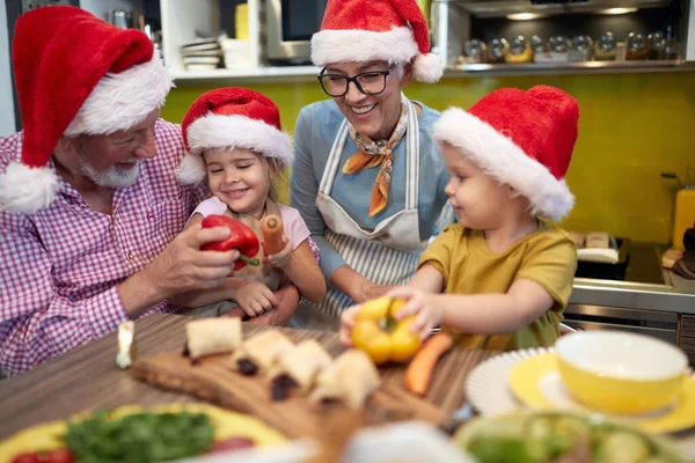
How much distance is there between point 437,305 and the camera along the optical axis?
1.05 meters

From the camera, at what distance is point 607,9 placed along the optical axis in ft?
7.82

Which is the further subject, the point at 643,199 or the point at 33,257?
the point at 643,199

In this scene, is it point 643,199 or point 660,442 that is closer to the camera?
point 660,442

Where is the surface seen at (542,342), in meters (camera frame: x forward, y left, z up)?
(1.28, -0.40, -0.22)

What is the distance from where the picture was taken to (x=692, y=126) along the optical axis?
98.3 inches

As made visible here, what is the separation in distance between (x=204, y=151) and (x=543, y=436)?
122 cm

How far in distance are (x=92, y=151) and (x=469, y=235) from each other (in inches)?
34.8

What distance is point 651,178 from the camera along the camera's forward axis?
101 inches

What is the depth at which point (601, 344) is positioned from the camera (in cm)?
89

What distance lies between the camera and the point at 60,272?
149cm

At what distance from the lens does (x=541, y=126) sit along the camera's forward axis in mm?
1234

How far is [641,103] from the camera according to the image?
2.55 meters

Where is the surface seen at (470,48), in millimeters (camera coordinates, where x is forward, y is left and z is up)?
(2404, -471, 701)

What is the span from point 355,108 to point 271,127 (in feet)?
0.75

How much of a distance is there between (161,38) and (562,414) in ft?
8.48

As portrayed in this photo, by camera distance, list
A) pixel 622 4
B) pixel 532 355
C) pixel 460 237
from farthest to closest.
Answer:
1. pixel 622 4
2. pixel 460 237
3. pixel 532 355

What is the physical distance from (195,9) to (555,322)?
2171mm

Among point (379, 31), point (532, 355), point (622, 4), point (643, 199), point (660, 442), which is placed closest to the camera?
point (660, 442)

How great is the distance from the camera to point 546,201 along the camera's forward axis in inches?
47.9

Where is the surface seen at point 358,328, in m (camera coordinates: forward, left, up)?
(0.97, -0.02, -0.15)

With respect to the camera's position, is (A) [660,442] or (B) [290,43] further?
(B) [290,43]

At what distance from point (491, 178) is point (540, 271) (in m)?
0.21
